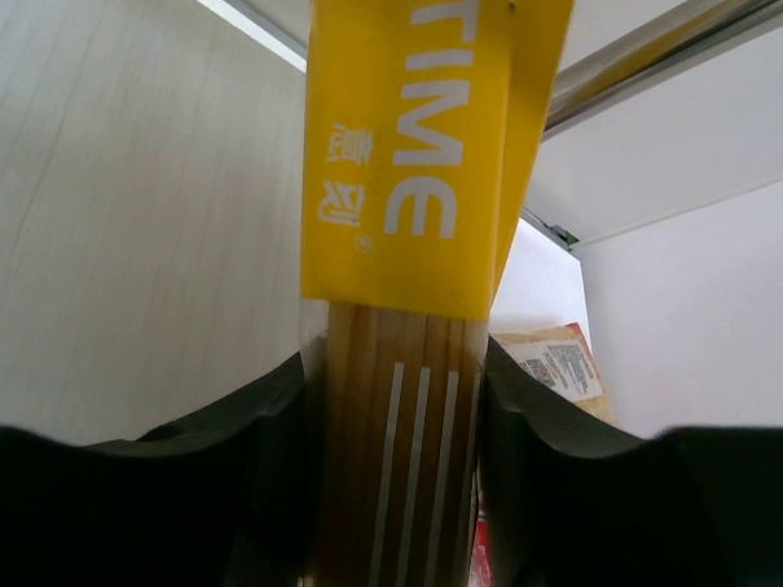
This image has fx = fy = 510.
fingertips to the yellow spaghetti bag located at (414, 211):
57 mm
